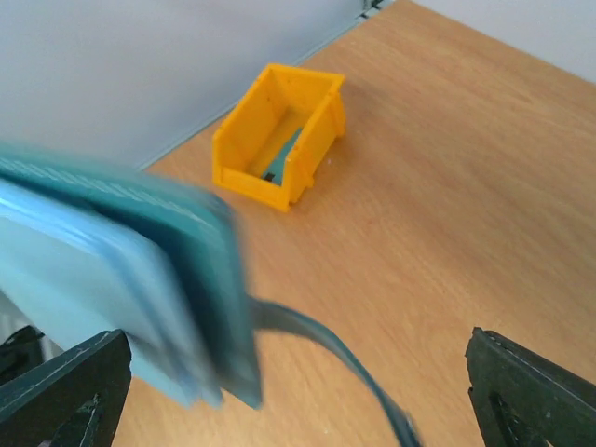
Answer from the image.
the spot at 391,39 camera depth: 58.1 cm
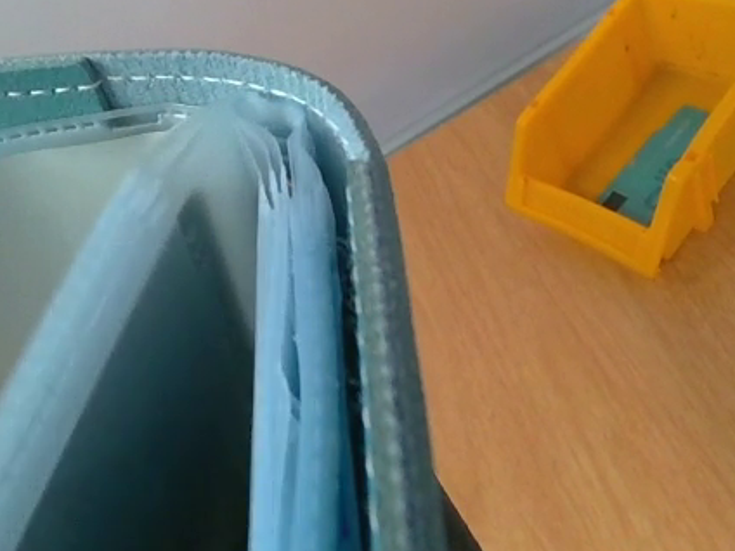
the spot at 510,378 camera depth: 45.6 cm
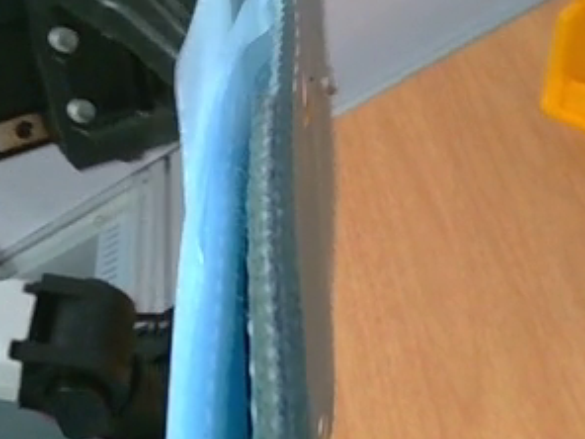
the spot at 170,78 camera depth: 17.7 cm
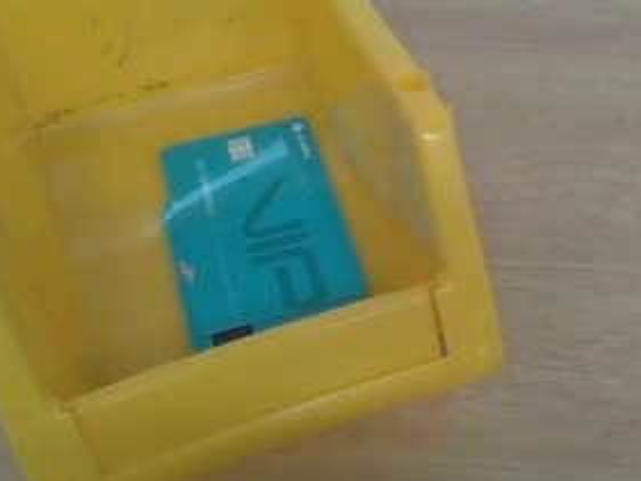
the spot at 395,297 camera depth: 22.4 cm
